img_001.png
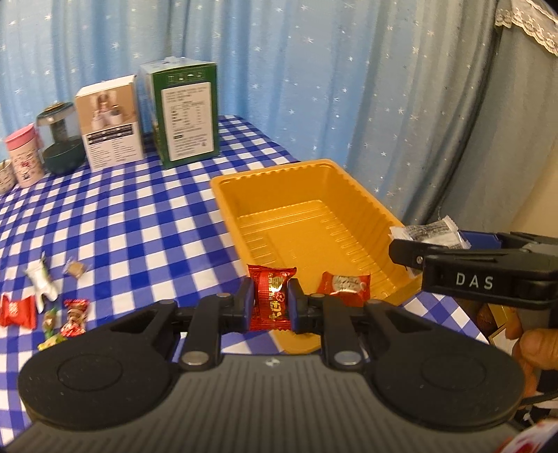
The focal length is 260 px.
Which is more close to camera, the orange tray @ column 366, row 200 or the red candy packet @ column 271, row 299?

The red candy packet is closer.

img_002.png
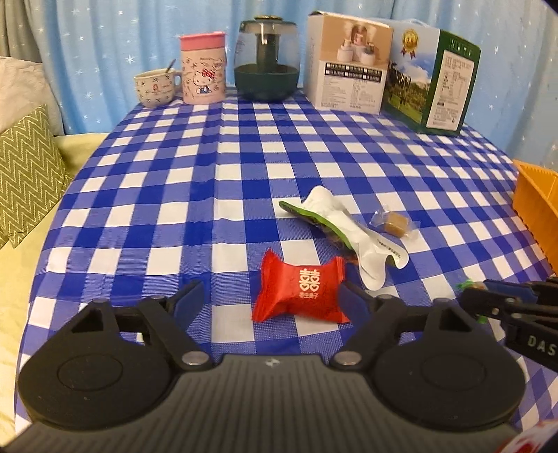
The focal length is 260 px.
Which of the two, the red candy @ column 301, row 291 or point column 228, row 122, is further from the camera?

Point column 228, row 122 is further away.

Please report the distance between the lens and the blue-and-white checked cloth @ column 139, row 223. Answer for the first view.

Approximately 376 millimeters.

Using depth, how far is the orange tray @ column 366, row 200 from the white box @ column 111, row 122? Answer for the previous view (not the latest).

~514 millimeters

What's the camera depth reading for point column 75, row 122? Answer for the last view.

The camera is 818 millimeters from point column 75, row 122.

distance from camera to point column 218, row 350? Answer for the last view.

Looks like 146 millimeters.

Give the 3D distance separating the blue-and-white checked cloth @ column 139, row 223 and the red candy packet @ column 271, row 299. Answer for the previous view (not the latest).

Somewhere around 316 millimeters.

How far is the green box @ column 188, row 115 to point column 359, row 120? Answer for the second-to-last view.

Best guess: 725 millimeters.

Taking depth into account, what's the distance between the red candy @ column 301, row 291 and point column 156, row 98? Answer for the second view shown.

Somewhere around 455 millimeters.

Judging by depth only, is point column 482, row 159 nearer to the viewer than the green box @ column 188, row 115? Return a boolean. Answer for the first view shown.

False

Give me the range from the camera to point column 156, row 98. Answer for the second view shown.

Depth: 425 millimeters.

